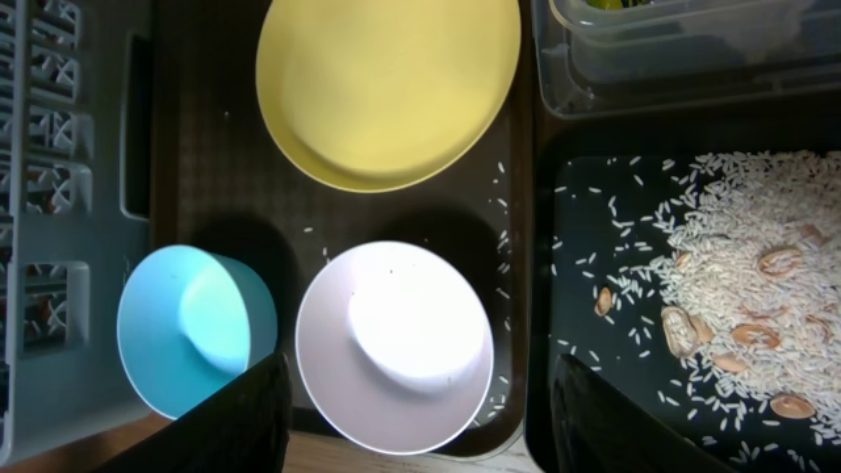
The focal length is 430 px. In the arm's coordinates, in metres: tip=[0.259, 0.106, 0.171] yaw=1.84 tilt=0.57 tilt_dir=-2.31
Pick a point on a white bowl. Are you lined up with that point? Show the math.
White bowl: pixel (392, 330)
Going straight down, the gripper lands at: (511, 304)
Error right in the picture ≈ -0.077 m
Error up in the picture ≈ -0.020 m
Picture right, in the arm's axes = (cos(yaw), sin(yaw)) = (cos(1.84), sin(1.84)) = (-0.266, 0.964)
Picture up, in the arm's axes = (-sin(yaw), cos(yaw)) = (-0.964, -0.266)
Move = error right × picture right + error up × picture up = -0.077 × (-0.266, 0.964) + (-0.020) × (-0.964, -0.266) = (0.040, -0.069) m
Goal = tip + move = (0.259, 0.106) + (0.040, -0.069) = (0.299, 0.037) m
Length of the move = √(0.040² + (-0.069)²) = 0.080 m
Lined up (within 0.02 m)? 0.080 ≥ 0.02, so no
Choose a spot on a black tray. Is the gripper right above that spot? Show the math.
Black tray: pixel (781, 125)
Going straight down, the gripper lands at: (511, 304)
Error right in the picture ≈ 0.139 m
Error up in the picture ≈ 0.100 m
Picture right, in the arm's axes = (cos(yaw), sin(yaw)) = (cos(1.84), sin(1.84)) = (-0.266, 0.964)
Picture up, in the arm's axes = (-sin(yaw), cos(yaw)) = (-0.964, -0.266)
Move = error right × picture right + error up × picture up = 0.139 × (-0.266, 0.964) + 0.100 × (-0.964, -0.266) = (-0.133, 0.107) m
Goal = tip + move = (0.259, 0.106) + (-0.133, 0.107) = (0.126, 0.213) m
Length of the move = √((-0.133)² + 0.107²) = 0.171 m
Lined up (within 0.02 m)? 0.171 ≥ 0.02, so no
